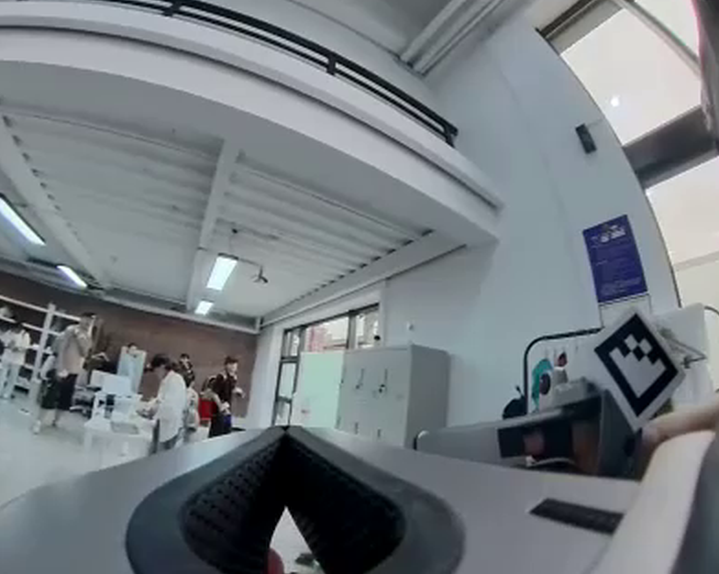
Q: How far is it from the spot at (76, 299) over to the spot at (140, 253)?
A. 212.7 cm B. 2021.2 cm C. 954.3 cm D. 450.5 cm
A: A
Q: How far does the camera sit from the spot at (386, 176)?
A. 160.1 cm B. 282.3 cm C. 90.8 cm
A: A
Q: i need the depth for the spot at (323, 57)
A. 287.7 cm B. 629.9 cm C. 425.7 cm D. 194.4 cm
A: D
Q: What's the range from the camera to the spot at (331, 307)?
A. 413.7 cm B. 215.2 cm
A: A
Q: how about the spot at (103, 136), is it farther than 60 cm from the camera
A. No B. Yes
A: B
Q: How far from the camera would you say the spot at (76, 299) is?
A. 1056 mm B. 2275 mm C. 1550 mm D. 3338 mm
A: D
